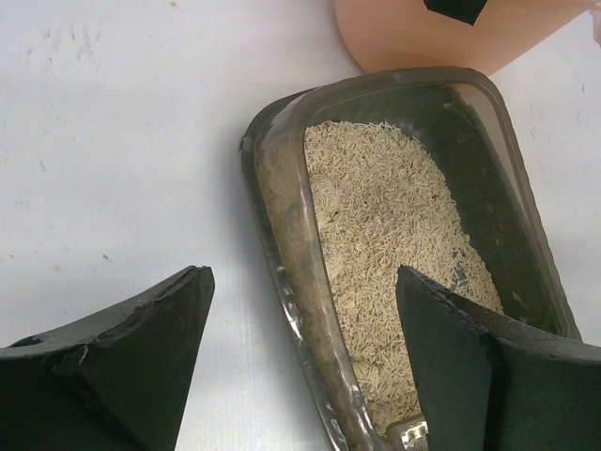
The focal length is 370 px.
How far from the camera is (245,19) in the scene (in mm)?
386

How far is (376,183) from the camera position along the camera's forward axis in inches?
14.95

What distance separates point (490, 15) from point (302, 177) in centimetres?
20.0

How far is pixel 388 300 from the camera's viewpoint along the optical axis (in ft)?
1.154

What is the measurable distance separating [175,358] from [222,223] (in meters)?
0.227

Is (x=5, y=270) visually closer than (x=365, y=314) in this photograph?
Yes

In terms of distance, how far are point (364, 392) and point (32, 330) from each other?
0.862ft

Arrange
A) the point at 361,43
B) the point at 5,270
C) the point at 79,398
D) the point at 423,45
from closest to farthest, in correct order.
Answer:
the point at 79,398, the point at 5,270, the point at 423,45, the point at 361,43

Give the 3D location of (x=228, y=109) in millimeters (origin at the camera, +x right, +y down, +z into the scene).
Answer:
(-70, -117, 358)

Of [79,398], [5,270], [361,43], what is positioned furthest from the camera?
[361,43]

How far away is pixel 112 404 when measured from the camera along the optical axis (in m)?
0.077

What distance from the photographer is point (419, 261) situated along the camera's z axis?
1.228 feet

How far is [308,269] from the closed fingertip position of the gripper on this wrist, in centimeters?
11.0

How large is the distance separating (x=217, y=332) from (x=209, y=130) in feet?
0.608

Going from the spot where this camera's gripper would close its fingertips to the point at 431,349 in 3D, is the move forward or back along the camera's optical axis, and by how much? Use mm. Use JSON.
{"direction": "back", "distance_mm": 44}

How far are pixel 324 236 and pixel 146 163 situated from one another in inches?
6.68

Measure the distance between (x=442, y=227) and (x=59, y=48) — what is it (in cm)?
40.7

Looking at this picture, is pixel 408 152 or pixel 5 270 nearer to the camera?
pixel 5 270

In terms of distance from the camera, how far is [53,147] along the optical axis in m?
0.302

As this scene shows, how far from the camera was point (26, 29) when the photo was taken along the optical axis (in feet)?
1.032

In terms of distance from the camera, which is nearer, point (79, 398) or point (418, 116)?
point (79, 398)

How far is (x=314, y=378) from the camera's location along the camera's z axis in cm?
26.5

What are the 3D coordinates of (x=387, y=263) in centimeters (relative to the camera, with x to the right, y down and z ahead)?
(8.4, 3.3, 35.8)

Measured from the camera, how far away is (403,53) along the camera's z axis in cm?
35.6

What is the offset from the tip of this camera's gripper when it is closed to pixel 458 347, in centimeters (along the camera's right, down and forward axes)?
(3.8, 1.0, -6.2)

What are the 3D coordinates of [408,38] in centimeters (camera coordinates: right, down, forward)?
(10.0, -17.6, 33.9)

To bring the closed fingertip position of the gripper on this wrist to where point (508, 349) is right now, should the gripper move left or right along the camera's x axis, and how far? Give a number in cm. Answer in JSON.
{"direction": "right", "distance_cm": 3.8}
